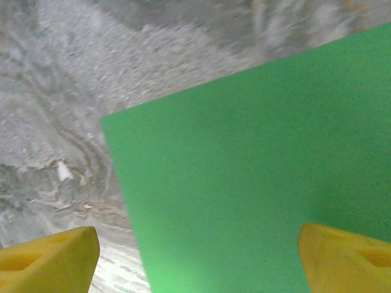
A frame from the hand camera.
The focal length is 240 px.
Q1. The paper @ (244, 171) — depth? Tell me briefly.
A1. Seen from the camera, the paper @ (244, 171) lies at a depth of 11.4 cm.

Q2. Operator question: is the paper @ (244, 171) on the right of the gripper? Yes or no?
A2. Yes

